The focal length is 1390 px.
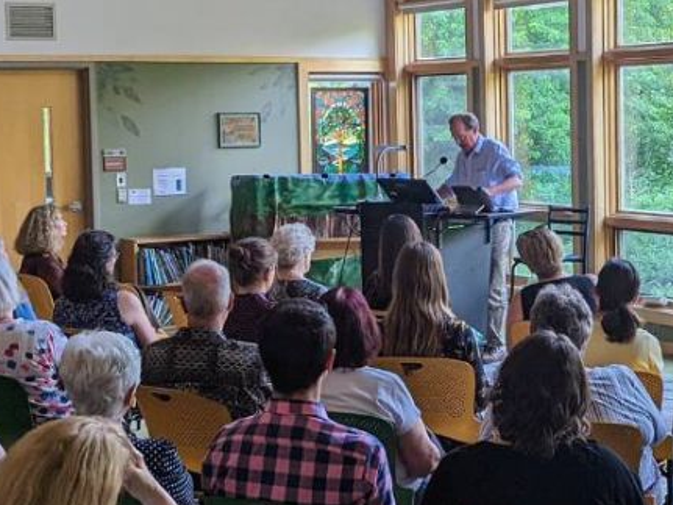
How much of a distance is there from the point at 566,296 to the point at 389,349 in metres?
0.93

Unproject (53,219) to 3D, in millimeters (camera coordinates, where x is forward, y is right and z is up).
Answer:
(6915, -1403, 163)

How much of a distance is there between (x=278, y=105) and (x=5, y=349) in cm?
701

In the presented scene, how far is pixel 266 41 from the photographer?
37.2 feet

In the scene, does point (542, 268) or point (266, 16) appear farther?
point (266, 16)

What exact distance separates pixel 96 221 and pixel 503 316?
3271 mm

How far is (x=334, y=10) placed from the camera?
1163 cm

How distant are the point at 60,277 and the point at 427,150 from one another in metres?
5.58

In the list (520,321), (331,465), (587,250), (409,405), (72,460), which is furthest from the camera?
(587,250)

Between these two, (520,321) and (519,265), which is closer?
(520,321)

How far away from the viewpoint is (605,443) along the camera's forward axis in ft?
13.0

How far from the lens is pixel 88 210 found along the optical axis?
1081 cm

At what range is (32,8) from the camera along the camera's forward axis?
33.9ft

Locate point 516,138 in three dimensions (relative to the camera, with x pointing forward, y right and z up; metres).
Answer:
(11.09, 1.43, 0.91)

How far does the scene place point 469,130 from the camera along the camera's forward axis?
32.3 feet

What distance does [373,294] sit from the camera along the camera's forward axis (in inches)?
271

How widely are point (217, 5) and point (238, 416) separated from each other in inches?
283

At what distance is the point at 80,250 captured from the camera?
18.8ft

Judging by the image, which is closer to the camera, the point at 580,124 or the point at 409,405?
the point at 409,405

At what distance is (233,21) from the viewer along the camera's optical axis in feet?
36.8

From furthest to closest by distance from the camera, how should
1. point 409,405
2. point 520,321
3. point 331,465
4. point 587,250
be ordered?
point 587,250, point 520,321, point 409,405, point 331,465

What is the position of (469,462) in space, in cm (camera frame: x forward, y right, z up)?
(311, 30, -47)

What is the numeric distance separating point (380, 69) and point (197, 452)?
25.6ft
